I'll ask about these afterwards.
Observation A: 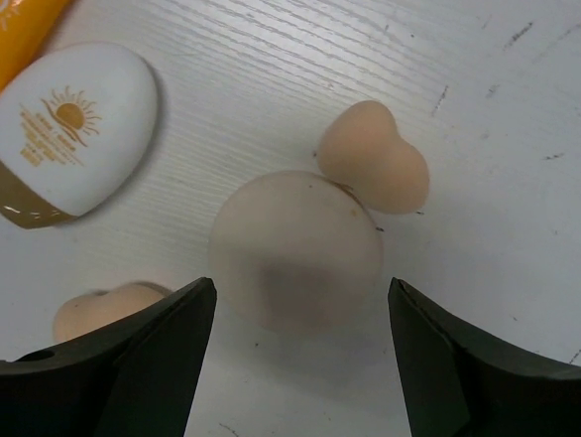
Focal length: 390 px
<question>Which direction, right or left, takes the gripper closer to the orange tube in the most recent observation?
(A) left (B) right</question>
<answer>A</answer>
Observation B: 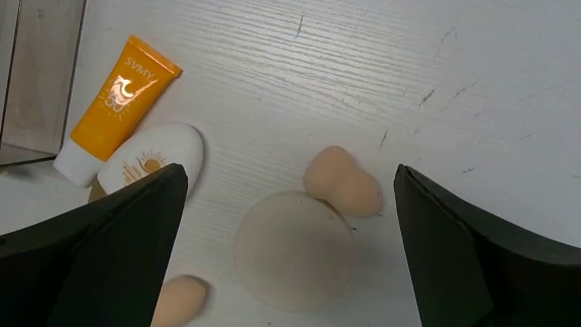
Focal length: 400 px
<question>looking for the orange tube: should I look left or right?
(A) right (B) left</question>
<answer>B</answer>
